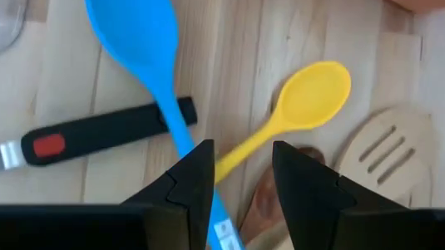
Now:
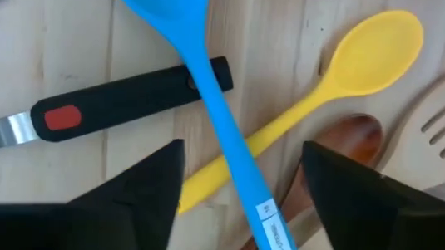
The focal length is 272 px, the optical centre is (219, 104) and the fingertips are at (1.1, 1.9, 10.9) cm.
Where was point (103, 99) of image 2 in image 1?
[86, 129]
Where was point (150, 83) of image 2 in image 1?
[126, 117]
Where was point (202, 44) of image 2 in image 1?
[170, 85]
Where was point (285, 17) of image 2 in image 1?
[242, 66]
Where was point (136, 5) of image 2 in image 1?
[117, 54]
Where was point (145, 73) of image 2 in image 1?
[124, 109]
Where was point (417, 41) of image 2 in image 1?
[347, 86]
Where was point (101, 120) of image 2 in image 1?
[82, 147]
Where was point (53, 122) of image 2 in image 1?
[40, 148]
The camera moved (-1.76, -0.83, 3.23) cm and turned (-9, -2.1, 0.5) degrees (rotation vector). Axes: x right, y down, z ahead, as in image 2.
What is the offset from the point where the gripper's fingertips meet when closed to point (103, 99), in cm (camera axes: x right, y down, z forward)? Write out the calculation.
In image 1: (86, 129)
Lens distortion: small, but the shift is too small to rely on once the turn is undone
Depth ≈ 15.6 cm
Right of the camera = (x - centre x) × depth / focal length = (103 - 219) × 15.6 / 272 = -6.7 cm
Down from the camera = (y - centre y) × depth / focal length = (99 - 104) × 15.6 / 272 = -0.3 cm
From the fingertips = (right, down, depth) - fingertips = (-6.7, -0.3, 15.6) - (1.1, 1.9, 10.9) = (-7.8, -2.2, 4.7) cm
Between the fingers? no
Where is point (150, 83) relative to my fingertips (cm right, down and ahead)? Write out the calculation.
In image 1: (126, 117)
Lens distortion: small
Corrected for the turn = (126, 117) rotated by (9, 2.1, -0.5) degrees = (137, 75)
Disparity in x = 137 - 150 = -13 px
Pixels from centre = 137 - 219 = -82 px
Depth = (focal length × move right - pixels from centre × move ahead) / disparity = (272 × (-1.76) - (-82) × 3.23) / (-13) = (-478.72 - (-264.86)) / (-13) = -213.86 / (-13) = 16.5 cm
Right of the camera = (x - centre x) × depth / focal length = (150 - 219) × 16.5 / 272 = -4.2 cm
Down from the camera = (y - centre y) × depth / focal length = (83 - 104) × 16.5 / 272 = -1.3 cm
From the fingertips = (right, down, depth) - fingertips = (-4.2, -1.3, 16.5) - (1.1, 1.9, 10.9) = (-5.3, -3.2, 5.6) cm
Between the fingers? no
